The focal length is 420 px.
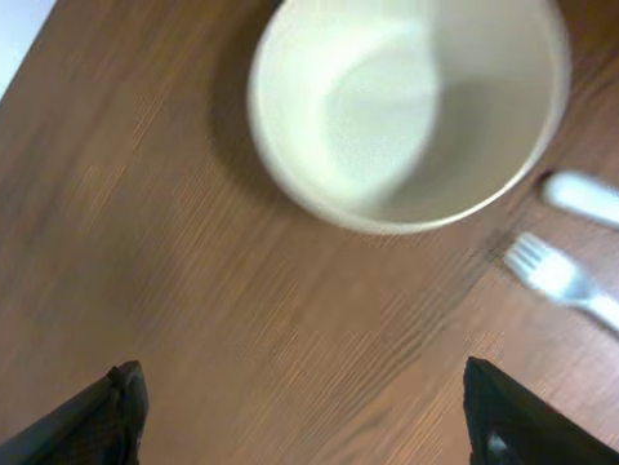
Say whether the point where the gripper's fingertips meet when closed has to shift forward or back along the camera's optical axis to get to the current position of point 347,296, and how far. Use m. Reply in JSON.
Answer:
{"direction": "forward", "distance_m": 0.204}

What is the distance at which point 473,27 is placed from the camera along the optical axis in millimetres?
271

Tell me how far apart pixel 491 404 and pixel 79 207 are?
353mm

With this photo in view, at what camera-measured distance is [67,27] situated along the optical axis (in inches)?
14.11

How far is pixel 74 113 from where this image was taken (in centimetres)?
35.2

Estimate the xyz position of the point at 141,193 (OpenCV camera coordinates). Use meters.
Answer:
(-0.137, -0.032, 0.334)

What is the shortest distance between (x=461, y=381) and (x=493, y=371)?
0.219 metres

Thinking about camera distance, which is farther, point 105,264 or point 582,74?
point 105,264

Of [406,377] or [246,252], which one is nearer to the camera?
[406,377]

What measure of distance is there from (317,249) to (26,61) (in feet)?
1.035

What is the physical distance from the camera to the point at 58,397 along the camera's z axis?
0.337 m

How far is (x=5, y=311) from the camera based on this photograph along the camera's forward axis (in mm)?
352

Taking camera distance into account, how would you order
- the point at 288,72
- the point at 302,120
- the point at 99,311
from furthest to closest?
the point at 99,311, the point at 302,120, the point at 288,72

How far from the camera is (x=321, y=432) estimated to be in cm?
29.7

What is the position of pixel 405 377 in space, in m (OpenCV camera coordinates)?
(0.066, 0.099, 0.289)

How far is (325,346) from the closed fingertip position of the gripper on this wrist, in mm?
211

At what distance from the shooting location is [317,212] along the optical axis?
0.306m

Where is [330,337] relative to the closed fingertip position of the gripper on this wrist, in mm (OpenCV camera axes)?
(19, 40, 204)

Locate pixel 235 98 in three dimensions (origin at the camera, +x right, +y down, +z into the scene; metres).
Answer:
(-0.058, -0.104, 0.324)

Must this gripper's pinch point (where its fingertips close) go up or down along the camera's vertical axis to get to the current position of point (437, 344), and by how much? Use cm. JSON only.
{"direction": "down", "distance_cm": 4.1}

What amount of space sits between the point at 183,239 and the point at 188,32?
0.553 ft

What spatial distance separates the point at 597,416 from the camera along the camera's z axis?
0.267 meters

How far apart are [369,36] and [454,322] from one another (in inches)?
8.19

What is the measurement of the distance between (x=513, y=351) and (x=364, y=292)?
0.104 metres

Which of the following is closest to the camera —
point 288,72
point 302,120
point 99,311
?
point 288,72

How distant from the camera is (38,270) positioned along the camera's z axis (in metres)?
0.348

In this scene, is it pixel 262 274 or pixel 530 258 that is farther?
pixel 262 274
